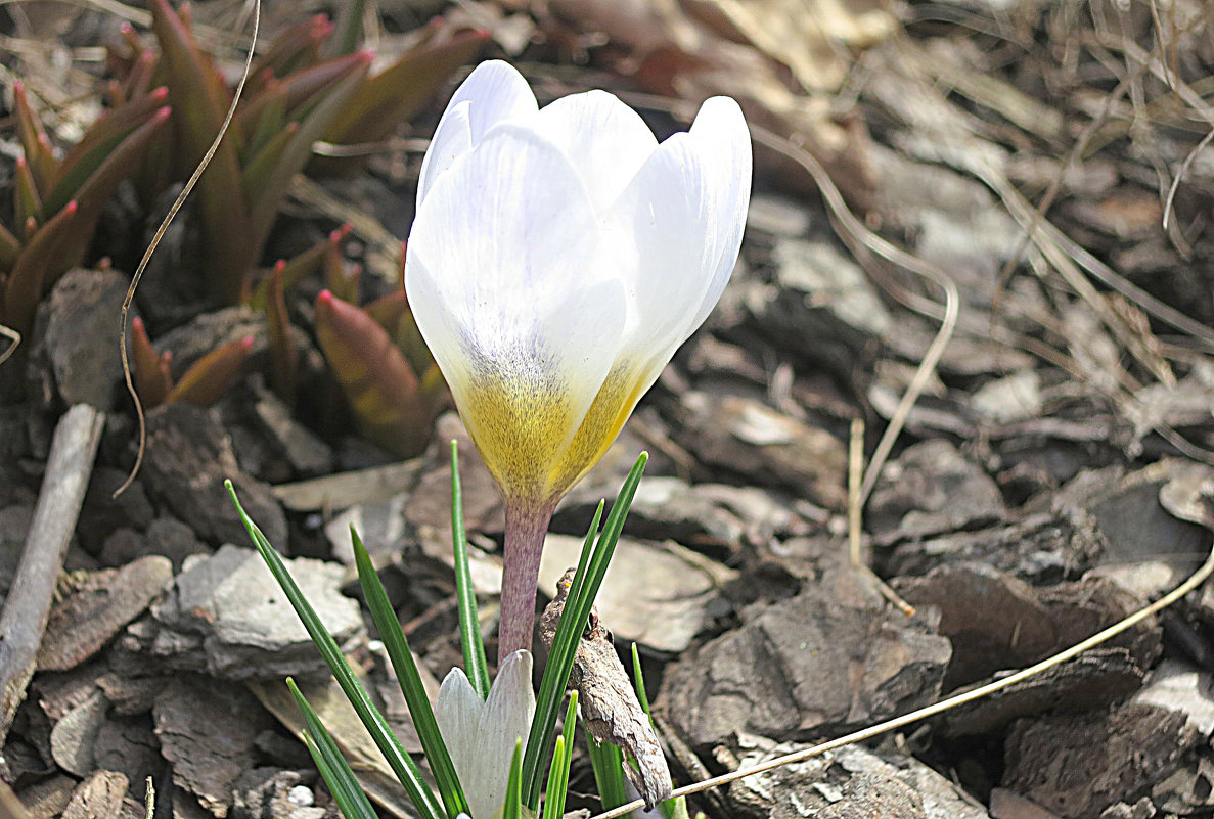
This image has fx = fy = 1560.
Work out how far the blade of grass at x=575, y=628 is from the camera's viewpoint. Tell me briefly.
16 centimeters.
